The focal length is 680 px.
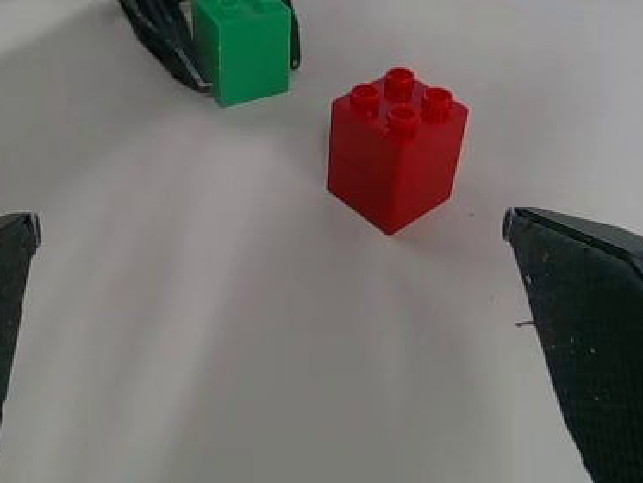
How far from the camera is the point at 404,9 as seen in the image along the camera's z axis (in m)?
0.341

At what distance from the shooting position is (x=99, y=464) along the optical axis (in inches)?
6.50

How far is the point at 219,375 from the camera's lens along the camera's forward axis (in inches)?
7.28

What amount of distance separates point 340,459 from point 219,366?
4.1 cm

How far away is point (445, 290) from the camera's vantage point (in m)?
0.210

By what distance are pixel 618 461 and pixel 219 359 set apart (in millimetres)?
123

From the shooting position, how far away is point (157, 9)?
0.272 metres

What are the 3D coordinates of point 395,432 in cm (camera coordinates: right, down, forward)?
(1.8, 4.7, 17.5)

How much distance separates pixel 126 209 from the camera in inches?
9.03

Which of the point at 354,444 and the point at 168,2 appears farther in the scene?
the point at 168,2

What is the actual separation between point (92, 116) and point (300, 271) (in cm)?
11.9

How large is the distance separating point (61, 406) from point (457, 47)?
0.764 feet

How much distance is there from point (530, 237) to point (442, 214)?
132 millimetres

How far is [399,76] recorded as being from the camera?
8.69 inches

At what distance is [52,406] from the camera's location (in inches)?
6.89

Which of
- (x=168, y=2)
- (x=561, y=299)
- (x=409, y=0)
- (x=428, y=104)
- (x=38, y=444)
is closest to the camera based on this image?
(x=561, y=299)

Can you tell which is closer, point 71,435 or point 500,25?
point 71,435

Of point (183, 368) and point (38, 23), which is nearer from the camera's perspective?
point (183, 368)

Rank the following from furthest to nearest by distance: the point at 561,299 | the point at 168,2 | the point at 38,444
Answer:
1. the point at 168,2
2. the point at 38,444
3. the point at 561,299

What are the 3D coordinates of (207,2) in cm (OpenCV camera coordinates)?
(-4.5, -9.6, 26.1)

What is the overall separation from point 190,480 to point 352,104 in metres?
0.119

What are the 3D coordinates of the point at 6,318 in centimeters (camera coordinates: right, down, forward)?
(-4.1, 1.0, 8.6)

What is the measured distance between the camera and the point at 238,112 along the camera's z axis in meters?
0.273
